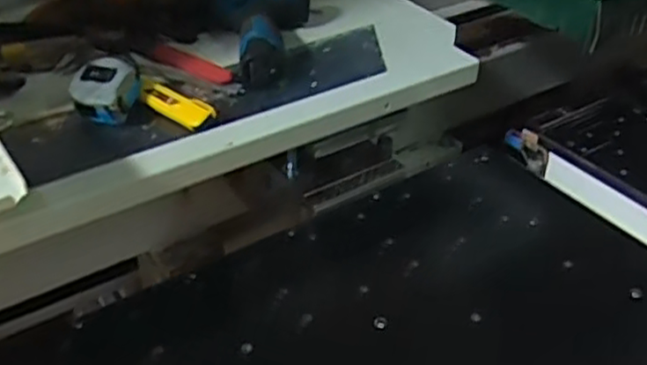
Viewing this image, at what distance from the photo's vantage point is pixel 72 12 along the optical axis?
947 mm

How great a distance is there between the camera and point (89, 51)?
0.876 metres

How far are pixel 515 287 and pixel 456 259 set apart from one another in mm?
72

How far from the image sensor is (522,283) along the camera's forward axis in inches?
30.62

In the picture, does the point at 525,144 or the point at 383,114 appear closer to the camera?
the point at 383,114

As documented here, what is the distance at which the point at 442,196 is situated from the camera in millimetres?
879

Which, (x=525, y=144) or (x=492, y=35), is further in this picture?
(x=492, y=35)

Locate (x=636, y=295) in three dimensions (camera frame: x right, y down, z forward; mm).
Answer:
(338, 122, 751)

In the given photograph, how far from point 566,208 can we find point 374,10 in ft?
1.308

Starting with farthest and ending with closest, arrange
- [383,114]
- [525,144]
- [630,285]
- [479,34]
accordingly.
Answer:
[479,34]
[525,144]
[383,114]
[630,285]

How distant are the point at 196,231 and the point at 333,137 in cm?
39.5

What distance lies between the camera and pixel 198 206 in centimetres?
108.2

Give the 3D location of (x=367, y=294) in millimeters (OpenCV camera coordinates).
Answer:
(48, 121, 761)

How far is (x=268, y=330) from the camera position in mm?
726

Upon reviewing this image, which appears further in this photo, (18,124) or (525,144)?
(525,144)

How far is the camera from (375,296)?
762mm

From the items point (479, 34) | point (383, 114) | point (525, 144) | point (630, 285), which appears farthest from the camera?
point (479, 34)

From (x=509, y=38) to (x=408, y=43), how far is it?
1.157 ft

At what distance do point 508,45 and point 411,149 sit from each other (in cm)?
26.1

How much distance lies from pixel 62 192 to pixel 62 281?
0.444m

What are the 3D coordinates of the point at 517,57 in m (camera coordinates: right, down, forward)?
(0.362, -0.233, 1.306)

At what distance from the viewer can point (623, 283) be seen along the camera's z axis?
75.9cm

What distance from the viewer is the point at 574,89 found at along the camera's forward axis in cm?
144.2
